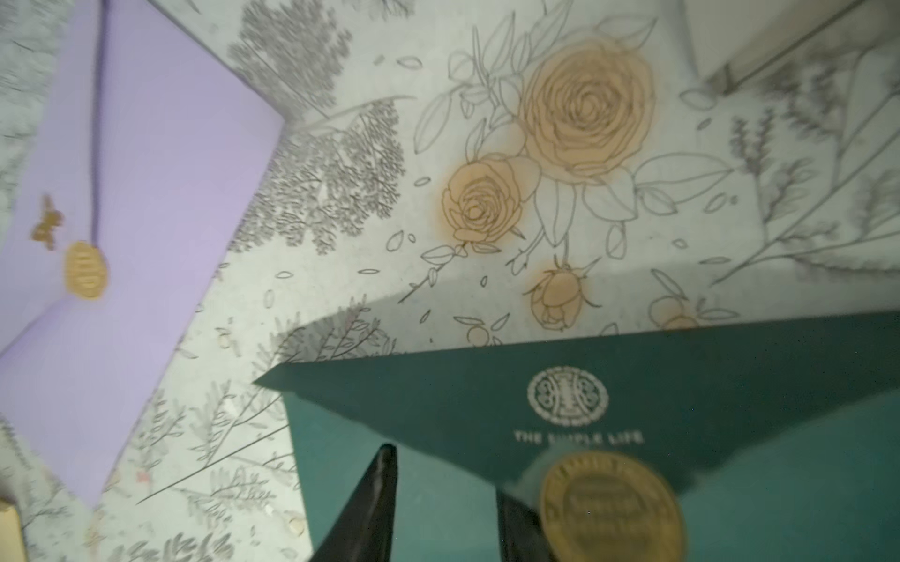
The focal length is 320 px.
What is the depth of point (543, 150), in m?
0.101
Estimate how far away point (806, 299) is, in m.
0.091
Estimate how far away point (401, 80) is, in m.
0.108
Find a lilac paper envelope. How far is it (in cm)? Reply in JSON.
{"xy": [189, 137], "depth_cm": 12.8}
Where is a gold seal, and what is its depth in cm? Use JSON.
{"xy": [86, 264], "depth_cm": 14.8}
